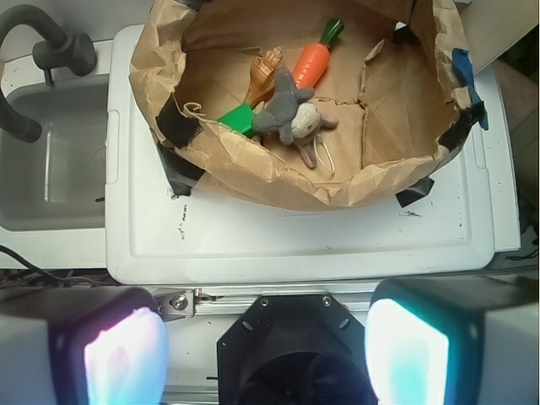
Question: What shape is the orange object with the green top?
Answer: It is long and tapered, like a cone that narrows toward one end.

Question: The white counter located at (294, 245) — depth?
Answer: 28.2 centimeters

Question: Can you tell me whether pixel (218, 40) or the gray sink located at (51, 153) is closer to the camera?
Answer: pixel (218, 40)

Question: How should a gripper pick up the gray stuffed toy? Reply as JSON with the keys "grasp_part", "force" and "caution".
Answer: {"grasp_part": "the middle of the soft body", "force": "gentle but firm", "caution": "avoid catching the paper or the nearby toys"}

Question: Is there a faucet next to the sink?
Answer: Yes, there is.

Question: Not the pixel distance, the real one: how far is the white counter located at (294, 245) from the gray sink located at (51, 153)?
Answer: 37.9 centimeters

